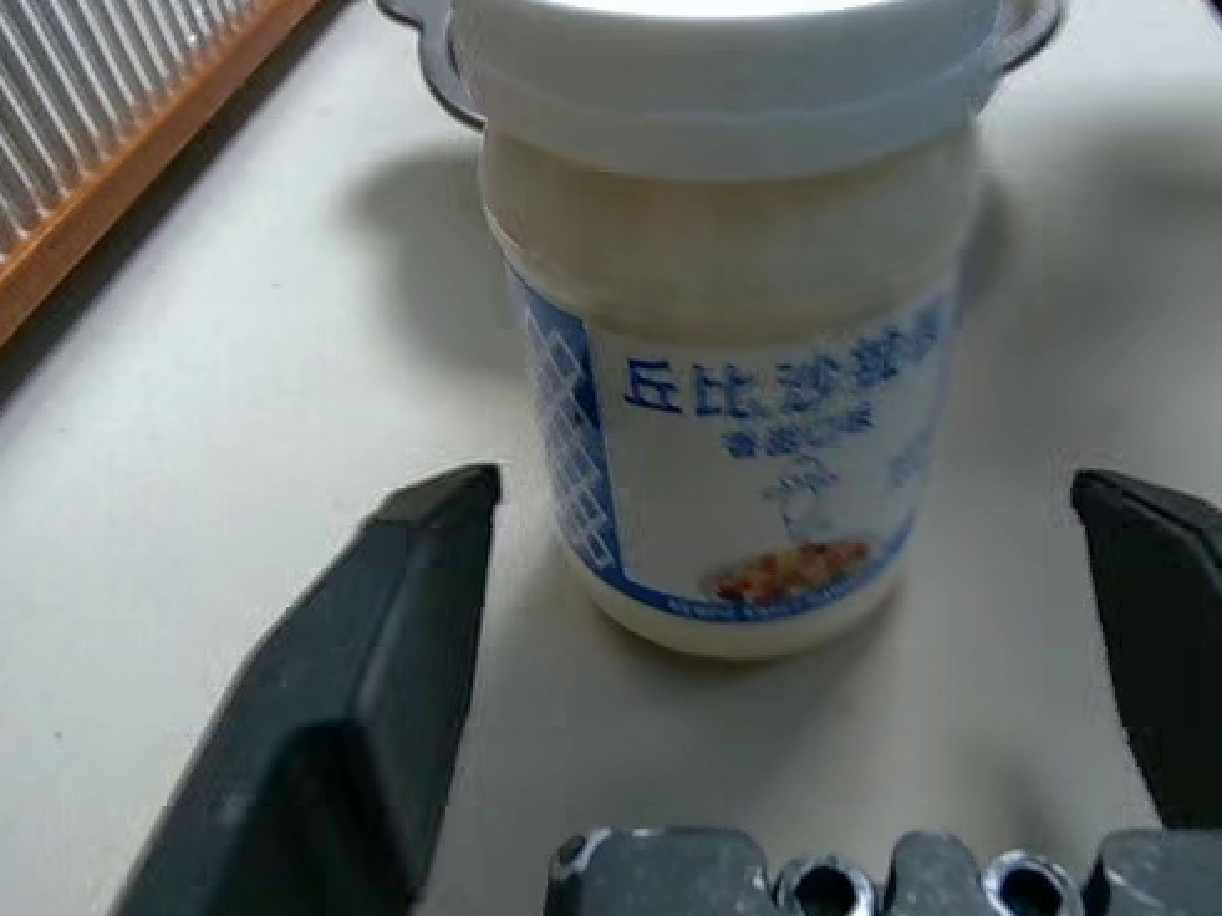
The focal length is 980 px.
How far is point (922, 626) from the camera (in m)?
0.133
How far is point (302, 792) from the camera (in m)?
0.066
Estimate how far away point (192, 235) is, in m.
0.214
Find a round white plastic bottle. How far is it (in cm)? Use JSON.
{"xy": [727, 56], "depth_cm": 7.8}
